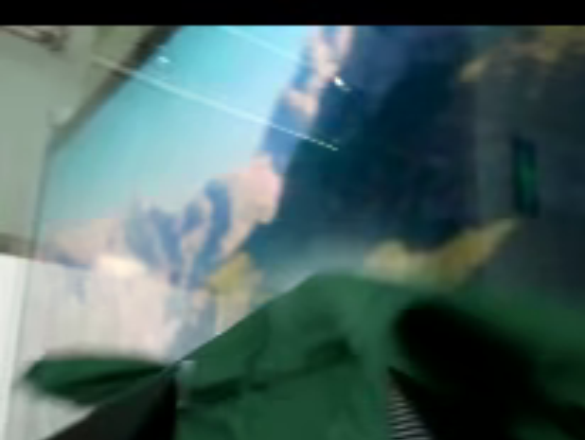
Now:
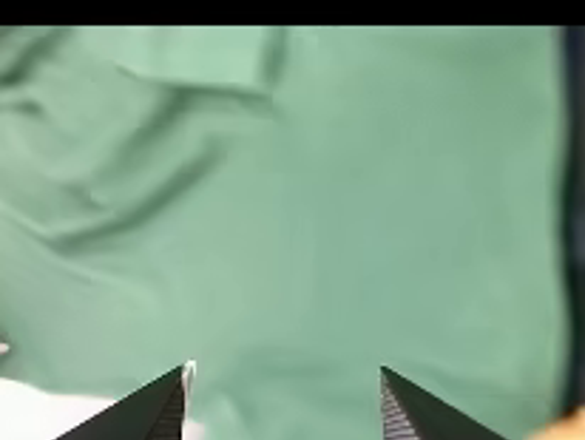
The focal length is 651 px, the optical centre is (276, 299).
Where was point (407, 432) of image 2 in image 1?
on the gripper
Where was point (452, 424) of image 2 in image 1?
on the gripper
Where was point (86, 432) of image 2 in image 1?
on the gripper
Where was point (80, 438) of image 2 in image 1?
on the gripper
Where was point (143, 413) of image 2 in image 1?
on the gripper
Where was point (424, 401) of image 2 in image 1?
on the gripper
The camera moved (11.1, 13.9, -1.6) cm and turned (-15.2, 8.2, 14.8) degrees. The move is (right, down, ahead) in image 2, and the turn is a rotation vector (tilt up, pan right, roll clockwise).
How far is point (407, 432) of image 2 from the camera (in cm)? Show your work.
Same point in image 1: it moves with the camera, so can't triangulate
Depth by eye ≈ 14.2 cm
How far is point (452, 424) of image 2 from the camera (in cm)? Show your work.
Same point in image 1: it moves with the camera, so can't triangulate
Depth by eye ≈ 13.1 cm
